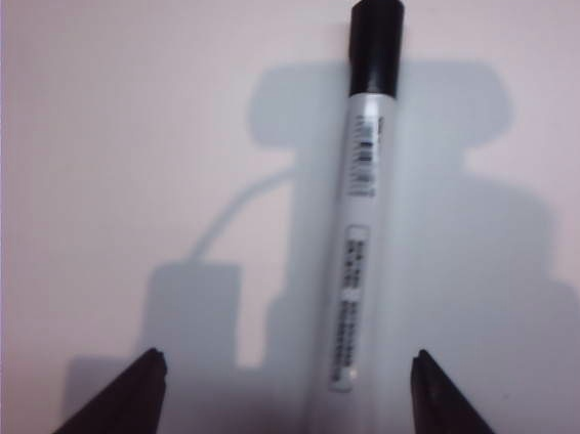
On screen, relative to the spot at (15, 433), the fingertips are higher.
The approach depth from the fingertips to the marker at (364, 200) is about 5.0 centimeters.
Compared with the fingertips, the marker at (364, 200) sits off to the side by 1.7 centimeters right.
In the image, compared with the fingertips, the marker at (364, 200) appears higher.
